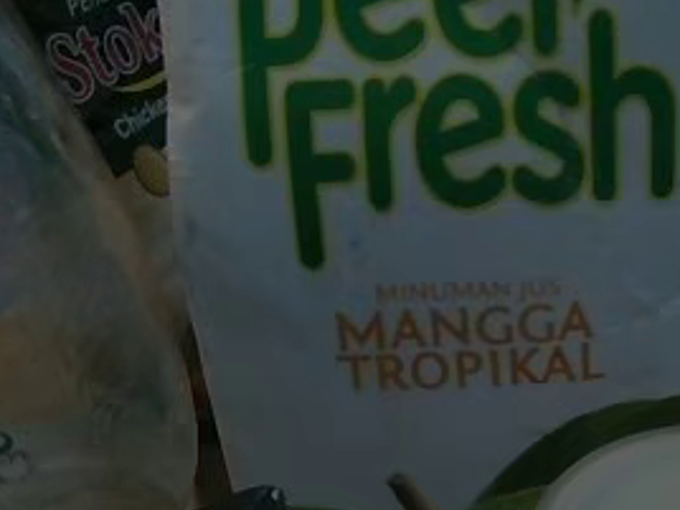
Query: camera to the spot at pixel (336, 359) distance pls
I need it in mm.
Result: Its depth is about 117 millimeters.
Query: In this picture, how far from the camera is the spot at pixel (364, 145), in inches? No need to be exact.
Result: It's about 4 inches away.
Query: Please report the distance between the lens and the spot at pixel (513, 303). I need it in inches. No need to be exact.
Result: Close to 4 inches.
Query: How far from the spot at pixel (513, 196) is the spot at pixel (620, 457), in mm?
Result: Roughly 32 millimeters.
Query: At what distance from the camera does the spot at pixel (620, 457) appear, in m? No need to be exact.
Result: The camera is 0.09 meters from the spot at pixel (620, 457).
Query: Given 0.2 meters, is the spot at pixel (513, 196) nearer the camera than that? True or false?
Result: true
